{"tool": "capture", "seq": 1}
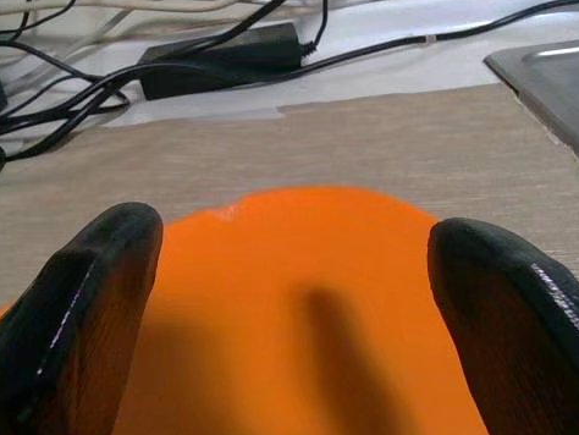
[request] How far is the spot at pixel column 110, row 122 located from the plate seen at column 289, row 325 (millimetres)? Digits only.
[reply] 275
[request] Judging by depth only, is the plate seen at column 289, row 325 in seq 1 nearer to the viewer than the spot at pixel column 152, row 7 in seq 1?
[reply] yes
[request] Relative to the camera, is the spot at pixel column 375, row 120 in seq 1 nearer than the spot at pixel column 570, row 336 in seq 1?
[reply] no
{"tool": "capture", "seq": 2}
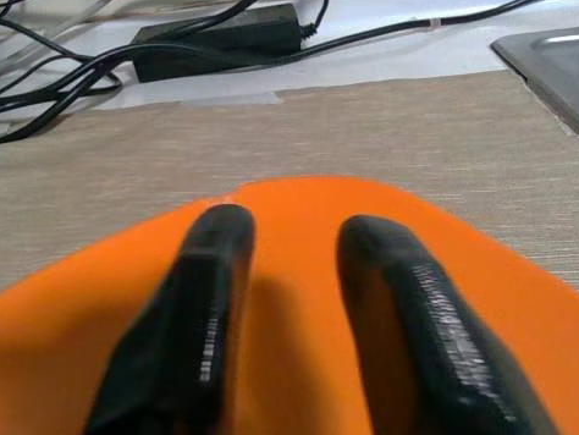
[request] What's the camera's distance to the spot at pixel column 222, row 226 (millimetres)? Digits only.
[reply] 91
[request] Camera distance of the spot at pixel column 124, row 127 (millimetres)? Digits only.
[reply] 318
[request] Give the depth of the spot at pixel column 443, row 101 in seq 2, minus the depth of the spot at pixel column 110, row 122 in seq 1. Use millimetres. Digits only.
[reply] -77
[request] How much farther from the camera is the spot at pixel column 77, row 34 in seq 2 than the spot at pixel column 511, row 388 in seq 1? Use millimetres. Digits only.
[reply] 350
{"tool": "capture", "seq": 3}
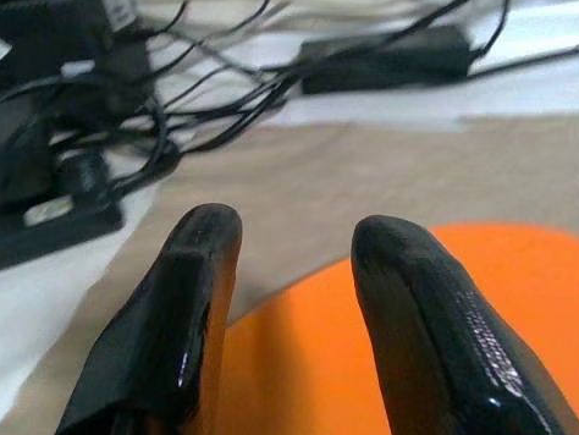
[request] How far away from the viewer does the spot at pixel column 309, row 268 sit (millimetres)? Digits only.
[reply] 244
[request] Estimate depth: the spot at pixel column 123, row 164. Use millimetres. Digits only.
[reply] 342
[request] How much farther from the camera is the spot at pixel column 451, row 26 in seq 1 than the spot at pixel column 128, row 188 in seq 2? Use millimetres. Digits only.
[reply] 169
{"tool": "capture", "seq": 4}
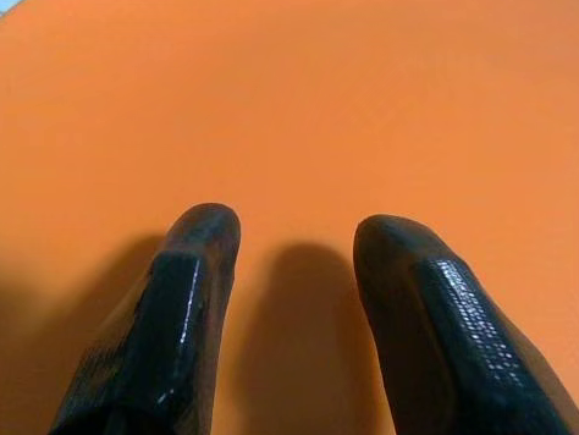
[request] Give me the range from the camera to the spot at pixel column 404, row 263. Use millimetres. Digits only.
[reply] 77
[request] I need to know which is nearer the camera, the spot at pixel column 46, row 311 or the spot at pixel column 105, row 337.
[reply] spot at pixel column 105, row 337
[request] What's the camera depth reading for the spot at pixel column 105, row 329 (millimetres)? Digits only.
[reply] 66
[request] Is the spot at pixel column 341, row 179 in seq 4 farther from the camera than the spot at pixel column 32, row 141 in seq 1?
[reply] no
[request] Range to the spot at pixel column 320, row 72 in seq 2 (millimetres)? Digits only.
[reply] 359
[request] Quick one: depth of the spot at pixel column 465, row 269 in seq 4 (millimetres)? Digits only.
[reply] 75
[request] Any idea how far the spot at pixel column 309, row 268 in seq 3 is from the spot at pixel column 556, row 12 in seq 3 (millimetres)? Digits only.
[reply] 331
